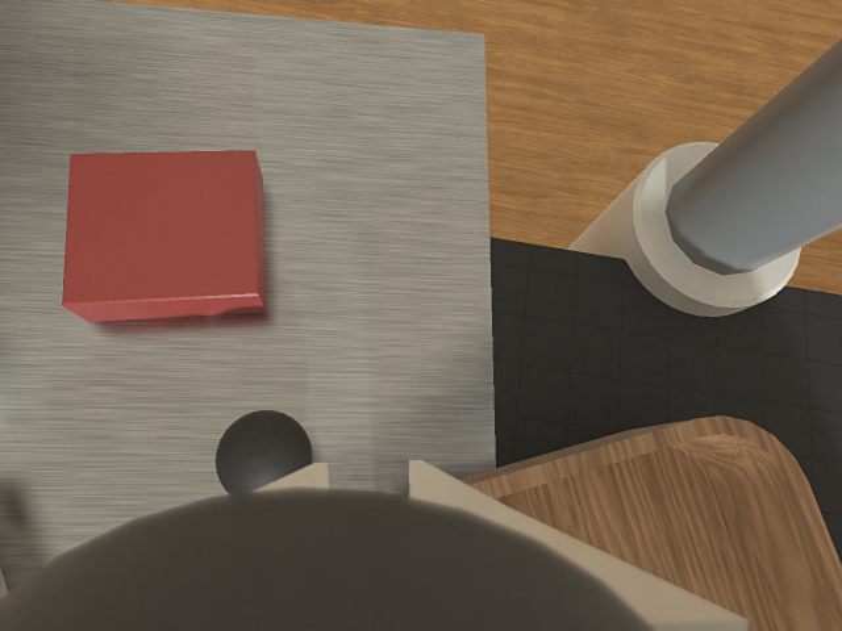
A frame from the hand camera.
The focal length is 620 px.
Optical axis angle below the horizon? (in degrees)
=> 74 deg
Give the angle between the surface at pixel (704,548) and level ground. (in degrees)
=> 0 deg
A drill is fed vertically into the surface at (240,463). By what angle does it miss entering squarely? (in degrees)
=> 23 deg
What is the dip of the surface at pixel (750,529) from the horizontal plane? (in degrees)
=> 90 deg
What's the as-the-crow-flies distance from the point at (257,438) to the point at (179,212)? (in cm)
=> 10.5 centimeters
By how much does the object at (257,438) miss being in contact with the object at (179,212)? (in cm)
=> 4.8 centimeters
